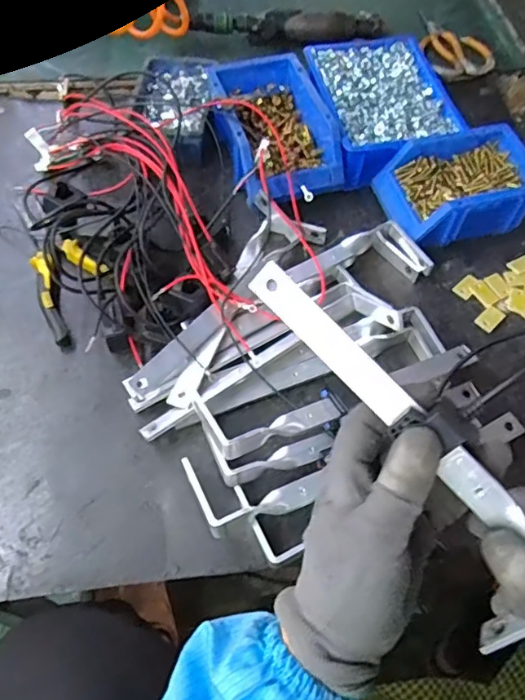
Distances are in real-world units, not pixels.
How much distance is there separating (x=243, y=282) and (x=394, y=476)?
312 millimetres

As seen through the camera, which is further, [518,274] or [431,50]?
[431,50]

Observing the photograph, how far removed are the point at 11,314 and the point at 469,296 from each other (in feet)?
1.547

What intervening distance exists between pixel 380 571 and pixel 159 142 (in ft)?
1.542

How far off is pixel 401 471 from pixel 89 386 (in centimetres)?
32.3

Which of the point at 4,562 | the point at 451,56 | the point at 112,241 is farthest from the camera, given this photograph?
the point at 451,56

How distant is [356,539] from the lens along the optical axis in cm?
26.6

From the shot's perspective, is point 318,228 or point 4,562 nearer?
point 4,562

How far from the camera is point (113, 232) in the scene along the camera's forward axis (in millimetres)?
562

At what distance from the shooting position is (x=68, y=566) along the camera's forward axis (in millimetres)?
421

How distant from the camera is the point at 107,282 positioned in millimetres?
529

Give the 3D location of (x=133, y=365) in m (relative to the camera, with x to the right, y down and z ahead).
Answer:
(-0.123, 0.014, 0.516)

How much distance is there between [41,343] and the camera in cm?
52.8

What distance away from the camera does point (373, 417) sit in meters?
0.305

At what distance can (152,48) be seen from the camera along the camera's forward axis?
759 mm

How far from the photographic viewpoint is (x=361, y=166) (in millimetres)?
612

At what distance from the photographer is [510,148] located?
591 mm

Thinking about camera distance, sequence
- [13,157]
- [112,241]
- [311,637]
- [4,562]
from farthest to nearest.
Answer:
[13,157], [112,241], [4,562], [311,637]

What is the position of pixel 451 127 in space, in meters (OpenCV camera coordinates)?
(0.217, -0.255, 0.621)

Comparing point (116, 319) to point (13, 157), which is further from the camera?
point (13, 157)

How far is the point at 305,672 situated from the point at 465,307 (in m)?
0.406

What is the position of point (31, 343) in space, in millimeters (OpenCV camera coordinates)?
(-226, -6, 528)

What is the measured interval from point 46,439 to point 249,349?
196mm
